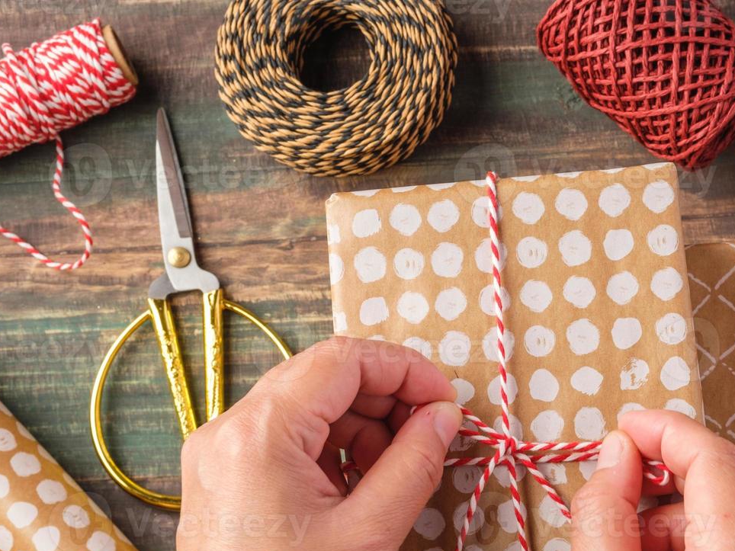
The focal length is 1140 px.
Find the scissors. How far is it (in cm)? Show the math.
Position in the image: (165, 320)
Edges: (158, 505), (162, 109)
Span in pixels = sqrt((162 - 158)^2 + (505 - 109)^2) = 396 px
True span: about 15.8 cm
Depth = focal length * true span / span in pixels = 1140 * 15.8 / 396 = 45.5 cm
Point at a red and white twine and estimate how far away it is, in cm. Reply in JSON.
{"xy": [509, 458], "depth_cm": 35.8}
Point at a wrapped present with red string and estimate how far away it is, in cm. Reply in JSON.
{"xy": [525, 393], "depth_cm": 36.2}
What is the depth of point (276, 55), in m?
0.429
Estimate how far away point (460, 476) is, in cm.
36.3
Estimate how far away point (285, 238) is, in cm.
46.6
